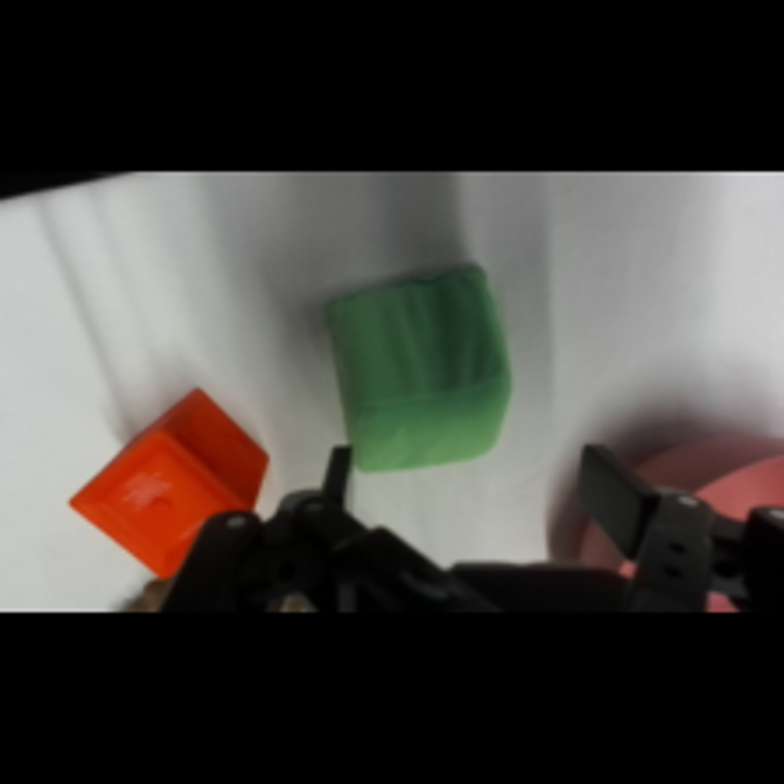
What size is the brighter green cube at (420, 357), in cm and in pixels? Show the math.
True size: about 9.2 cm
Endpoints: (406, 283), (442, 465)
Size in the image = sqrt((442 - 406)^2 + (465 - 283)^2) = 186 px
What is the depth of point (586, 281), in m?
0.22
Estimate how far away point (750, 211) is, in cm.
21.6
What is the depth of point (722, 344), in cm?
24.0
